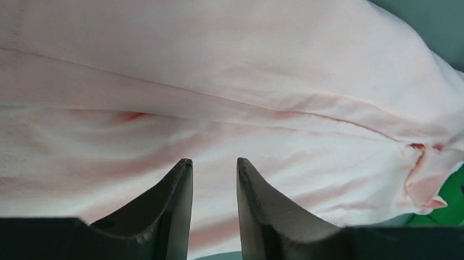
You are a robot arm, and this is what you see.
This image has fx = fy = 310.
What is the remaining forward travel for the fingers to reach the pink cloth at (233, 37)?
42mm

Give the lateral move that would center the gripper on the pink cloth.
Right: 9mm

